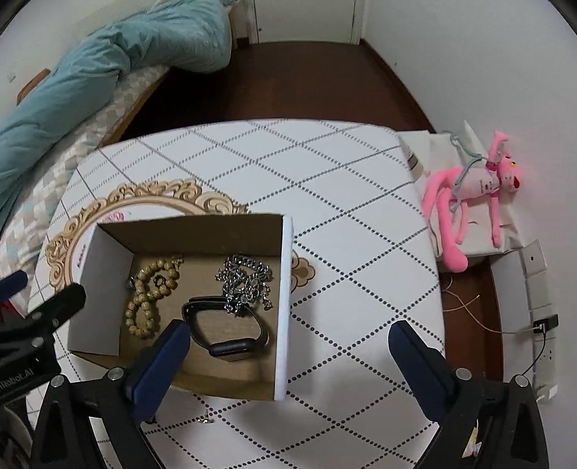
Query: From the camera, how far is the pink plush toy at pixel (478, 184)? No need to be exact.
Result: 19 in
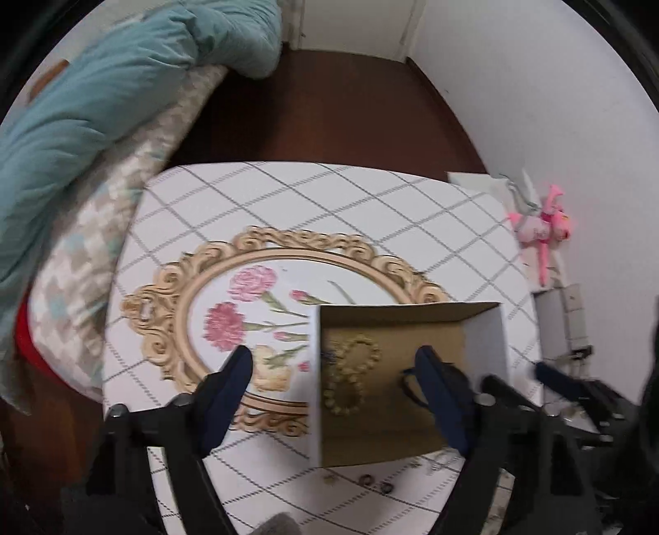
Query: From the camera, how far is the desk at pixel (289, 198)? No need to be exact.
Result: 11 in
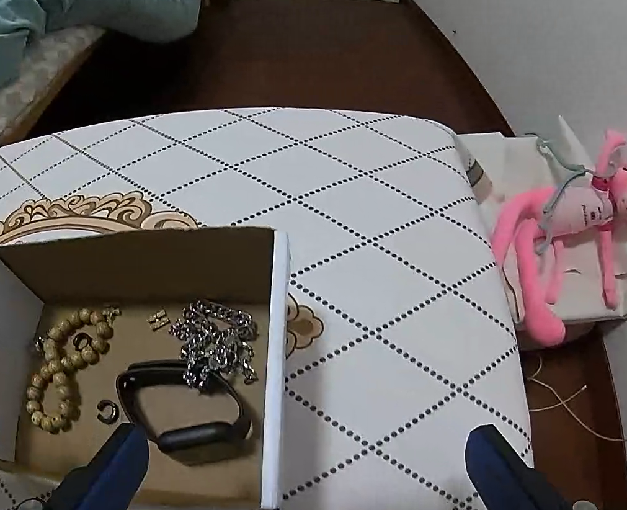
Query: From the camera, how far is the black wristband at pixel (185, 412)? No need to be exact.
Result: 7 in
